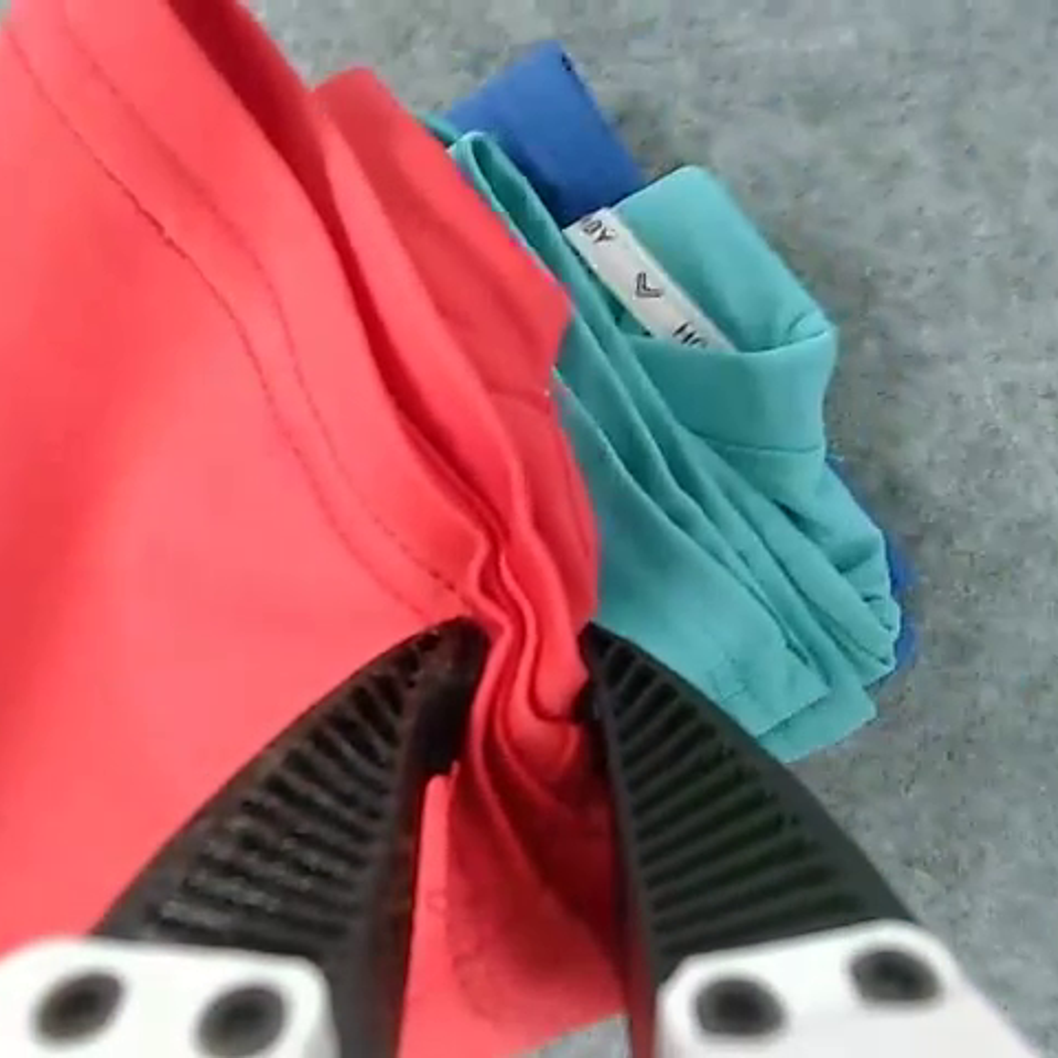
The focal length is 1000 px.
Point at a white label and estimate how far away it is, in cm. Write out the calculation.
Location: (631, 274)
Endpoints: (584, 218), (699, 350)
Span in pixels = √((699 - 584)² + (350 - 218)²) = 175 px
Real span ≈ 3.4 cm
Depth = focal length × real span / span in pixels = 1000 × 3.4 / 175 = 19.4 cm
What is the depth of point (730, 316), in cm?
20.2
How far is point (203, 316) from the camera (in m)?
0.150
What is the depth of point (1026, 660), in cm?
24.1
